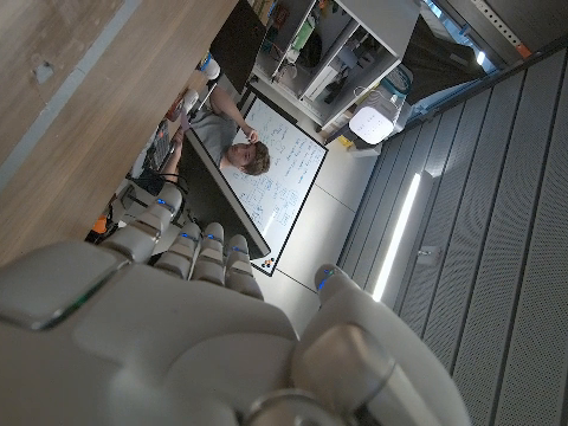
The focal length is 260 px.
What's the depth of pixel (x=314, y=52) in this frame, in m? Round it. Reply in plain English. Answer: Approximately 2.3 metres.
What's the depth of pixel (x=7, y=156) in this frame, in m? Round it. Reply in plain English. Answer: Approximately 0.2 metres.
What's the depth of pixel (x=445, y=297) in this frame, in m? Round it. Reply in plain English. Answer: Approximately 1.6 metres.
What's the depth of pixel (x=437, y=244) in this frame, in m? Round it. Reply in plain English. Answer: Approximately 1.8 metres.
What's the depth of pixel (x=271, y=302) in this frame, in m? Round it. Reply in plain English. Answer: Approximately 2.4 metres.
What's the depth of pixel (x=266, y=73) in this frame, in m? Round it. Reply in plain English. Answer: Approximately 2.4 metres.
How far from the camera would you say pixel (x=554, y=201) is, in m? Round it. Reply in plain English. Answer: 1.4 metres.
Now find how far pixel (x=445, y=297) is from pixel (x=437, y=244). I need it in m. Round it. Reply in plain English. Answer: They're about 0.3 metres apart.
